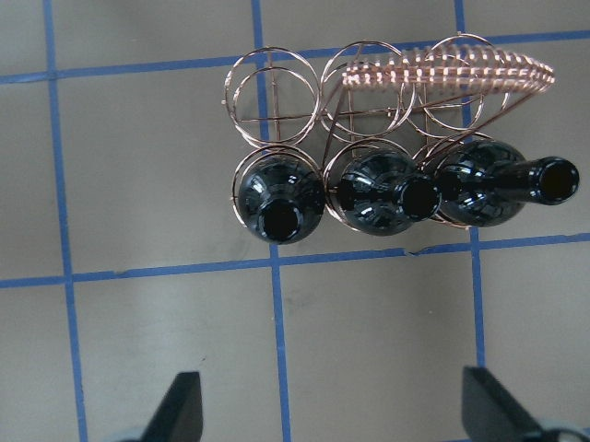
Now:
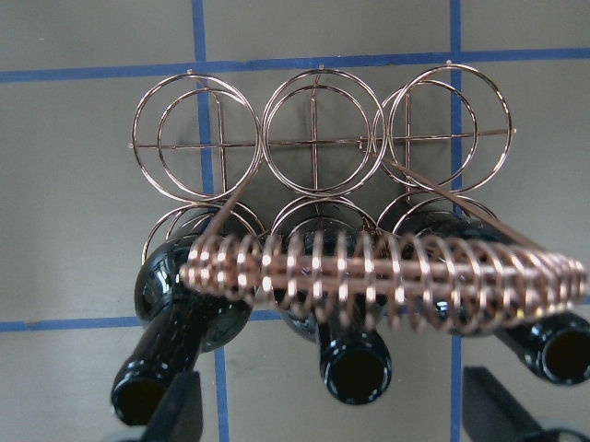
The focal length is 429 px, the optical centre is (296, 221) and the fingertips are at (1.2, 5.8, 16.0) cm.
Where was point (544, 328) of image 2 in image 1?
[536, 168]
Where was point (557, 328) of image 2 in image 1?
[544, 164]
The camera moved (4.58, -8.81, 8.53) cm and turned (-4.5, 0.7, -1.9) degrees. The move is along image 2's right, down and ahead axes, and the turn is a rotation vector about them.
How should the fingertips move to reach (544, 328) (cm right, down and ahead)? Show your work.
Match in image 1: (536, 168)
Lens distortion: small
With the camera's turn undone = (536, 168) rotated by (4.5, -0.7, 1.9) degrees = (534, 142)
Disparity in y = 142 - 328 = -186 px
Pixels from centre = 142 - 221 = -79 px
Depth = (focal length · move down - pixels from centre · move ahead) / disparity = (429 · (-8.81) - (-79) · 8.53) / (-186) = (-3779.49 - (-673.87)) / (-186) = -3105.62 / (-186) = 16.7 cm
Right of the camera = (x - centre x) · depth / focal length = (544 - 296) · 16.7 / 429 = 9.7 cm
Down from the camera = (y - centre y) · depth / focal length = (328 - 221) · 16.7 / 429 = 4.2 cm
Offset = (right, down, depth) - fingertips = (9.7, 4.2, 16.7) - (1.2, 5.8, 16.0) = (8.5, -1.6, 0.7) cm
Between the fingers? no
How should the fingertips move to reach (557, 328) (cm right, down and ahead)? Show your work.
Match in image 1: (544, 164)
Lens distortion: small
With the camera's turn undone = (544, 164) rotated by (4.5, -0.7, 1.9) degrees = (543, 138)
Disparity in y = 138 - 328 = -190 px
Pixels from centre = 138 - 221 = -83 px
Depth = (focal length · move down - pixels from centre · move ahead) / disparity = (429 · (-8.81) - (-83) · 8.53) / (-190) = (-3779.49 - (-707.99)) / (-190) = -3071.5 / (-190) = 16.2 cm
Right of the camera = (x - centre x) · depth / focal length = (557 - 296) · 16.2 / 429 = 9.9 cm
Down from the camera = (y - centre y) · depth / focal length = (328 - 221) · 16.2 / 429 = 4.0 cm
Offset = (right, down, depth) - fingertips = (9.9, 4.0, 16.2) - (1.2, 5.8, 16.0) = (8.7, -1.8, 0.2) cm
Between the fingers? no
